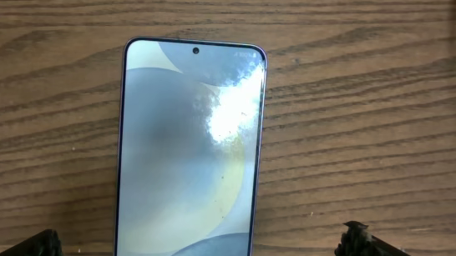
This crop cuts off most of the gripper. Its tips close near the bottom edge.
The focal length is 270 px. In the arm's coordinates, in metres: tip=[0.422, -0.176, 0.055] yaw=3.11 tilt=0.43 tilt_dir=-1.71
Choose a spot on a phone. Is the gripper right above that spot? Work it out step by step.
Phone: pixel (190, 118)
Going straight down, the gripper lands at: (186, 209)
Gap right in the image ≈ 0.001 m
Gap up in the image ≈ 0.048 m
Image right, in the arm's axes = (cos(yaw), sin(yaw)) = (cos(3.11), sin(3.11)) = (-1.000, 0.032)
Image up, in the arm's axes = (-sin(yaw), cos(yaw)) = (-0.032, -1.000)
Move = gap right · image right + gap up · image up = 0.001 · (-1.000, 0.032) + 0.048 · (-0.032, -1.000) = (-0.003, -0.048) m
New position = tip + move = (0.422, -0.176) + (-0.003, -0.048) = (0.419, -0.224) m
Distance to move = √((-0.003)² + (-0.048)²) = 0.048 m
Lined up (within 0.02 m)? 0.048 ≥ 0.02, so no
